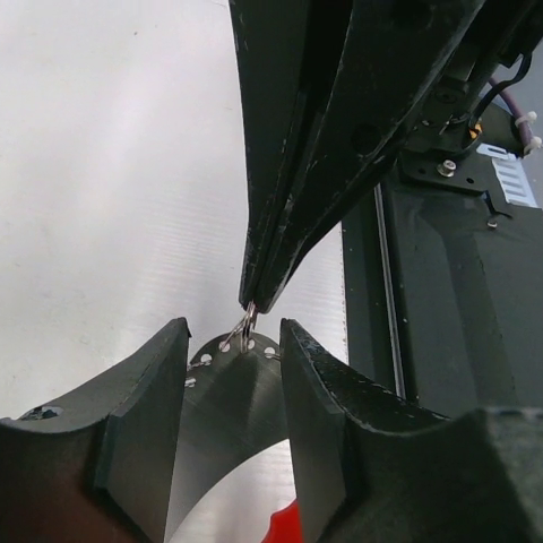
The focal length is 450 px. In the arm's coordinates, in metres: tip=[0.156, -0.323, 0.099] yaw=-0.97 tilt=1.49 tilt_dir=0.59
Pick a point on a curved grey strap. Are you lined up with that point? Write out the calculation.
Curved grey strap: at (227, 407)
Where the gripper would land if it went straight down: (221, 359)
Error right in the image ≈ 0.004 m
Error up in the image ≈ -0.015 m
Image right, in the arm's axes = (cos(yaw), sin(yaw)) = (cos(-0.97), sin(-0.97)) = (0.565, -0.825)
Image up, in the arm's axes = (-sin(yaw), cos(yaw)) = (0.825, 0.565)
Move = error right × image right + error up × image up = 0.004 × (0.565, -0.825) + (-0.015) × (0.825, 0.565) = (-0.010, -0.012) m
Target = tip + move = (0.156, -0.323) + (-0.010, -0.012) = (0.146, -0.335) m
Length of the move = √((-0.010)² + (-0.012)²) = 0.016 m
Lined up (within 0.02 m)? 0.016 < 0.02, so yes
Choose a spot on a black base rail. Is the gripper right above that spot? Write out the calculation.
Black base rail: at (450, 317)
Where the gripper would land if it went straight down: (221, 359)
Error right in the image ≈ 0.153 m
Error up in the image ≈ 0.067 m
Image right, in the arm's axes = (cos(yaw), sin(yaw)) = (cos(-0.97), sin(-0.97)) = (0.565, -0.825)
Image up, in the arm's axes = (-sin(yaw), cos(yaw)) = (0.825, 0.565)
Move = error right × image right + error up × image up = 0.153 × (0.565, -0.825) + 0.067 × (0.825, 0.565) = (0.142, -0.088) m
Target = tip + move = (0.156, -0.323) + (0.142, -0.088) = (0.298, -0.411) m
Length of the move = √(0.142² + (-0.088)²) = 0.167 m
Lined up (within 0.02 m)? 0.167 ≥ 0.02, so no
